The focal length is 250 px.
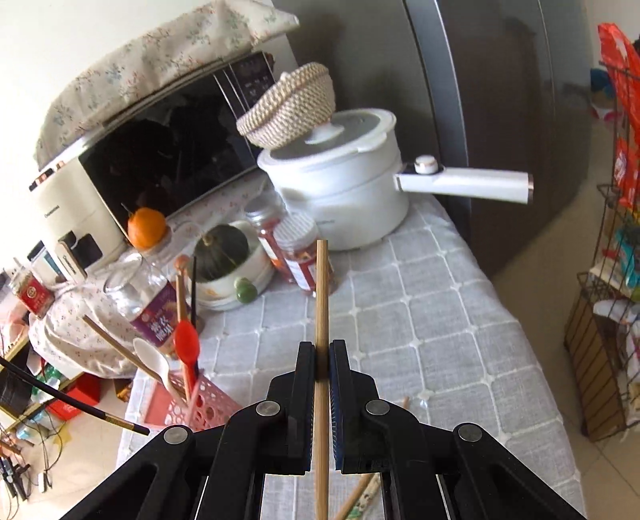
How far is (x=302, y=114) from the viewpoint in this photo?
1.283 ft

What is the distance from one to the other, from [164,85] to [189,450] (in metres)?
0.625

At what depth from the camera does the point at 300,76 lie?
1.192 feet

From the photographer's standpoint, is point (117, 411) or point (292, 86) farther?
point (117, 411)

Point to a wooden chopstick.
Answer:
(321, 288)

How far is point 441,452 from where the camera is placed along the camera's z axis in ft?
0.211

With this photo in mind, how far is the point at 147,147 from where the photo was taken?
19.59 inches

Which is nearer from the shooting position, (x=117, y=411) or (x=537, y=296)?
(x=537, y=296)

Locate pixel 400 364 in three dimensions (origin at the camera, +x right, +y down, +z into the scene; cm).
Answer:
(9.4, 11.4, 32.9)

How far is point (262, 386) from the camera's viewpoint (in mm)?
367

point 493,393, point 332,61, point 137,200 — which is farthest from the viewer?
point 332,61

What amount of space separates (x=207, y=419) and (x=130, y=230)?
0.388 m

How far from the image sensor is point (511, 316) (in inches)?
12.50

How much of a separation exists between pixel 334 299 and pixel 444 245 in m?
0.195

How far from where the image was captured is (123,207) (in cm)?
53.3

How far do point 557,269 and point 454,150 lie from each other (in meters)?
0.516

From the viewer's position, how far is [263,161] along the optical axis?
1.489 feet

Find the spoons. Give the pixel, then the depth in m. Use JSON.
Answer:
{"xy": [154, 360], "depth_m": 0.284}

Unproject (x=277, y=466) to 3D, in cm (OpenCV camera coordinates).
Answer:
(-1.2, 5.4, 6.6)
